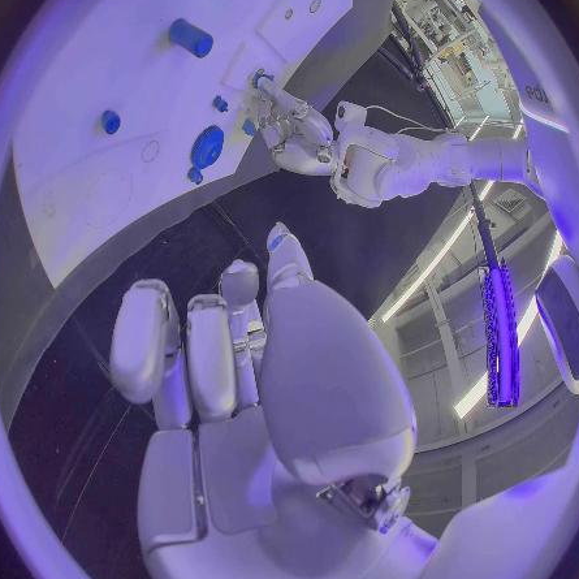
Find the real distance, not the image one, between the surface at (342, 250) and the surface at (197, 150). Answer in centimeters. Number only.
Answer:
103.3
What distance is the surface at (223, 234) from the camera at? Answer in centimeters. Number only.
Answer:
77.6
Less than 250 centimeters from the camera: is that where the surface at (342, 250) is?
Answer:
yes
